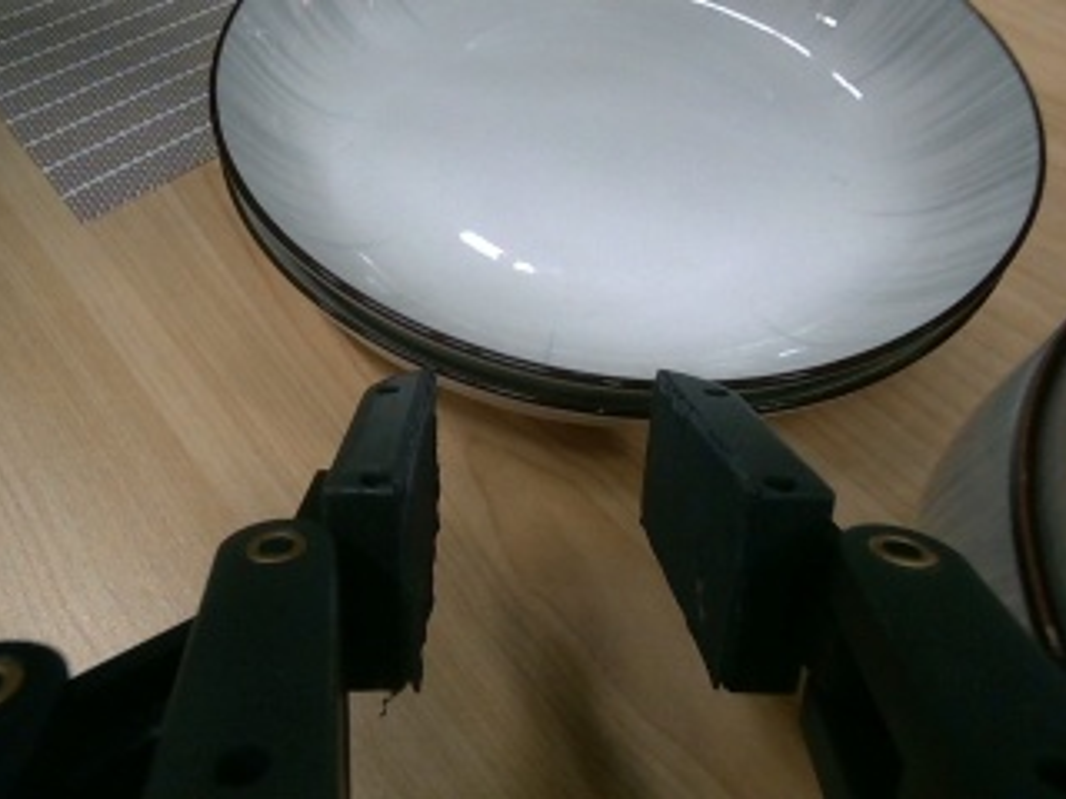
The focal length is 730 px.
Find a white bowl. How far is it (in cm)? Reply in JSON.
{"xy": [587, 191], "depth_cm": 18.2}
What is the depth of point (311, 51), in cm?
18.3
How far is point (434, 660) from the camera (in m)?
0.131
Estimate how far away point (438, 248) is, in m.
0.169
